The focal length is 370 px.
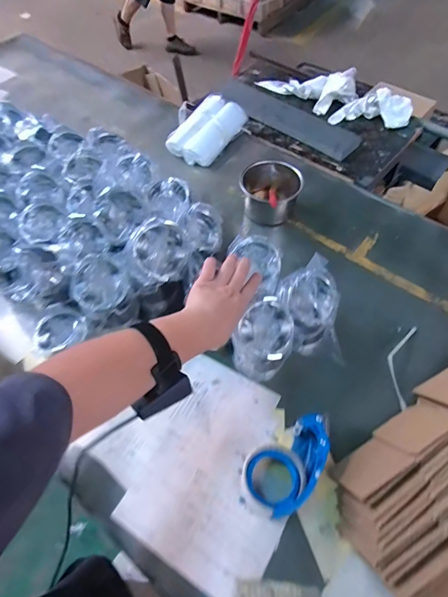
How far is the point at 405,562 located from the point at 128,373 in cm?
39.0

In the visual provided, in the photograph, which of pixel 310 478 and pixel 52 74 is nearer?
pixel 310 478

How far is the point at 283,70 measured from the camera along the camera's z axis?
120.6 cm

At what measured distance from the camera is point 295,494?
0.50m

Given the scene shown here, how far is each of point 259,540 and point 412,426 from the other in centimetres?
27.0

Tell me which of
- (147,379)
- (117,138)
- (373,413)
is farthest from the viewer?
(117,138)

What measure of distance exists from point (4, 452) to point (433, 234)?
0.83 metres

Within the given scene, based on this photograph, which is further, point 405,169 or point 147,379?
point 405,169

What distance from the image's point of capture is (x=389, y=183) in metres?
1.05

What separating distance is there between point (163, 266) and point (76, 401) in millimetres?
289

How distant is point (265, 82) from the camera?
44.76 inches

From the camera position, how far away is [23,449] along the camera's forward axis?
0.25m

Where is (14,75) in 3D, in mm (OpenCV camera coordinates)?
(-671, -714, 1193)

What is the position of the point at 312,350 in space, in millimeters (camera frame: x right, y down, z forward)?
(154, 90, 651)

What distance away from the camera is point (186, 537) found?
50.4 cm

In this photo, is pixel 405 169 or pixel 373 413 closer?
pixel 373 413

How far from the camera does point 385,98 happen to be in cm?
99.6

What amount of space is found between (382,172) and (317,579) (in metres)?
0.85

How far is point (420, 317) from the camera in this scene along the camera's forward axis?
680mm

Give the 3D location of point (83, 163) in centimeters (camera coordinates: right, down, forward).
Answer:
(-29.3, -28.3, 78.0)

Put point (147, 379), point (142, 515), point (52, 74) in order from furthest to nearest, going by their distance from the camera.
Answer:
1. point (52, 74)
2. point (142, 515)
3. point (147, 379)

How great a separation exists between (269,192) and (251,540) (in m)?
0.67

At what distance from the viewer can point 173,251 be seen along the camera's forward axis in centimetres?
59.6
